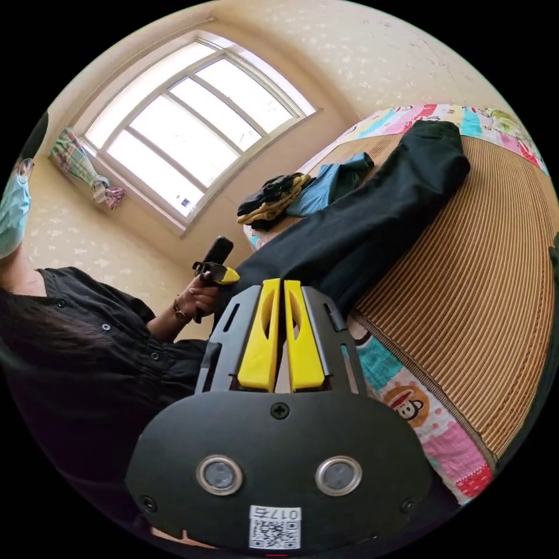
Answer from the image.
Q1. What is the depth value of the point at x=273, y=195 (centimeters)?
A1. Its depth is about 53.8 cm.

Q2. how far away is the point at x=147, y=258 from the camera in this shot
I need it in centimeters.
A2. It's about 100.5 cm away.

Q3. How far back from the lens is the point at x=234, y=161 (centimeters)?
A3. Estimated at 115.9 cm.

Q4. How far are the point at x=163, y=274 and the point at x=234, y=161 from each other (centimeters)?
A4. Looks like 112.9 cm.

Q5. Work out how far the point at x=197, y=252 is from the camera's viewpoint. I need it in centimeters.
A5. The camera is 132.4 cm from the point at x=197, y=252.

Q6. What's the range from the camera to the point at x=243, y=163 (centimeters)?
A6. Estimated at 109.4 cm.

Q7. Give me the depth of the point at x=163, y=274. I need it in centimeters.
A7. I'd say 107.0 cm.

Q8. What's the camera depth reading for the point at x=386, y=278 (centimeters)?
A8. That's 22.3 cm.

